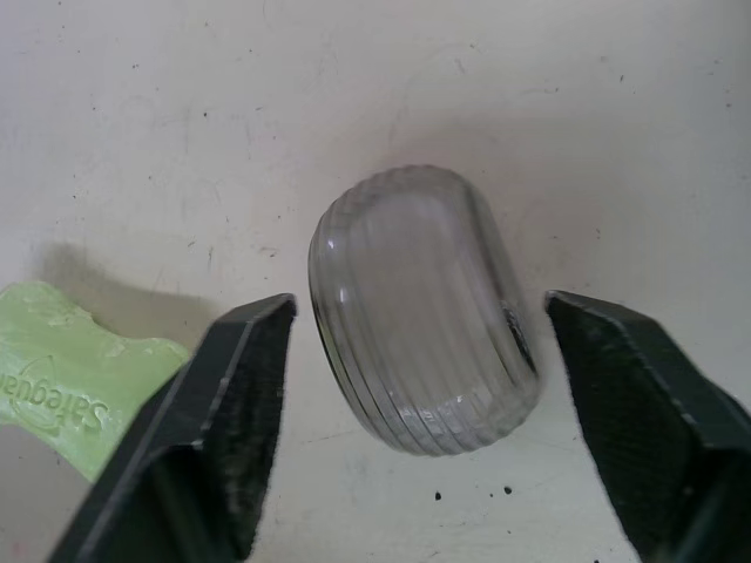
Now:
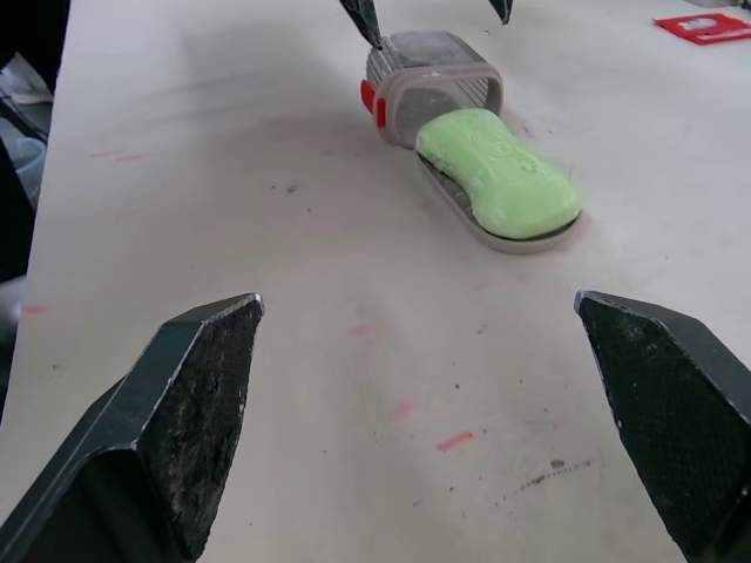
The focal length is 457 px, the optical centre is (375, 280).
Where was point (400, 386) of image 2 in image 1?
hidden
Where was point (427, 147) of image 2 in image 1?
hidden
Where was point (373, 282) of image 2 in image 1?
hidden
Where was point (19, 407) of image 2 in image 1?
out of view
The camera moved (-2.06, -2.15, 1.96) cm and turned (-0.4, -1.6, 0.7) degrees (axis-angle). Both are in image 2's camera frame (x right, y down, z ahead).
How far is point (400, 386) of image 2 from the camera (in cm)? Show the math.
In image 1: hidden, so can't triangulate
Estimated depth ~ 15.8 cm
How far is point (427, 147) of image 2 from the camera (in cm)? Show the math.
In image 1: hidden, so can't triangulate
Estimated depth ~ 23.7 cm
